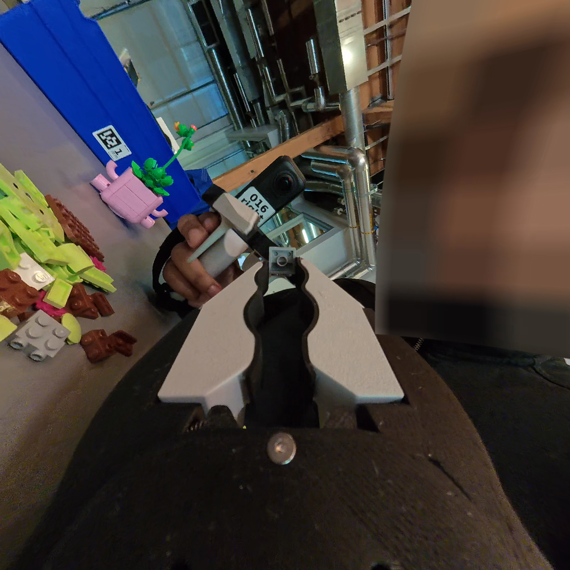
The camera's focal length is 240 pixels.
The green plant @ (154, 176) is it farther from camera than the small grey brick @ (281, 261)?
yes
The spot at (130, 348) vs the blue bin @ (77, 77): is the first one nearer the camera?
yes
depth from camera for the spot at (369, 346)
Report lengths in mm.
79
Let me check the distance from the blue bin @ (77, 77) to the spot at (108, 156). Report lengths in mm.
92
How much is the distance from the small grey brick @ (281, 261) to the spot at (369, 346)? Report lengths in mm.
82
